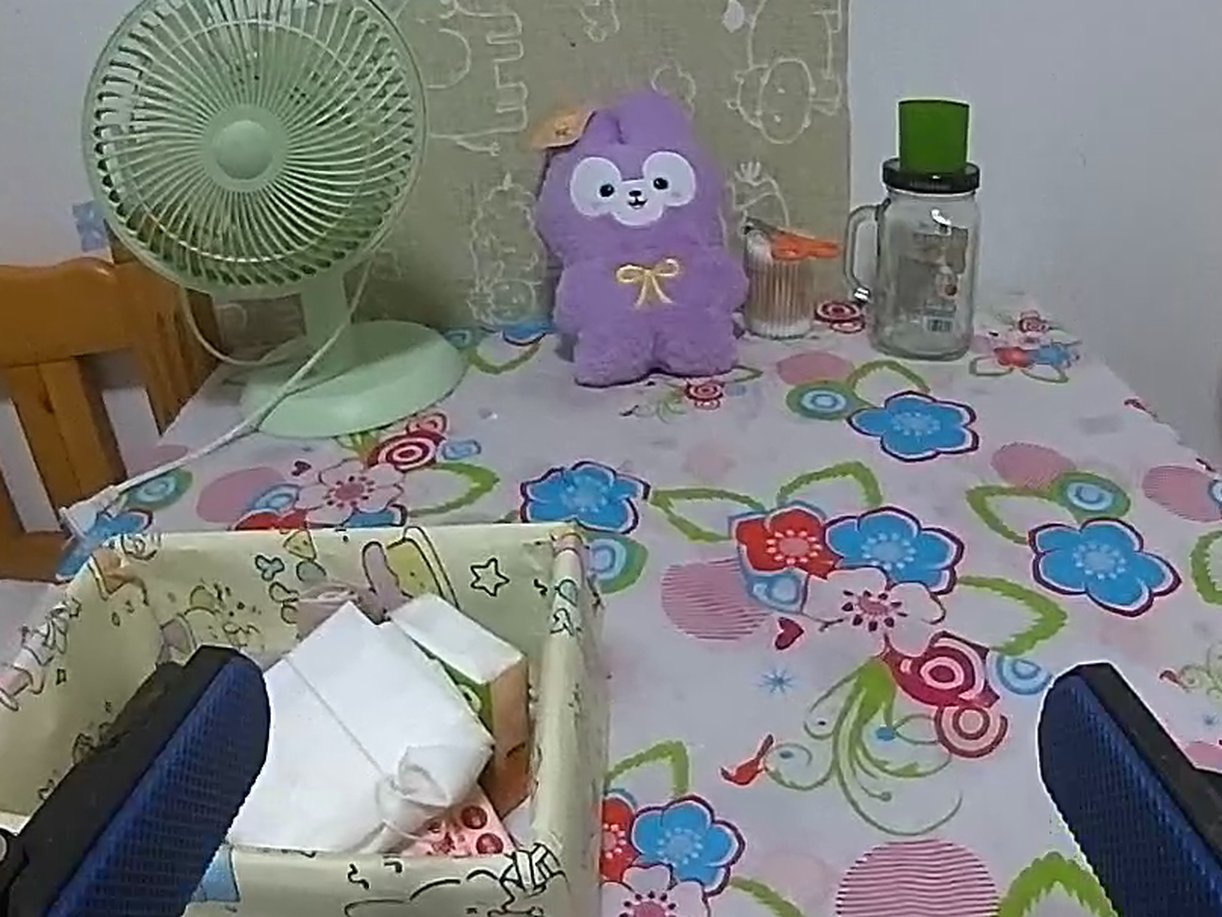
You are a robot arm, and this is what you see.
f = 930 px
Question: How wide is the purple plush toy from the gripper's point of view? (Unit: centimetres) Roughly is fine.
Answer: 12

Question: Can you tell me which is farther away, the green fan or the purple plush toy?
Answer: purple plush toy

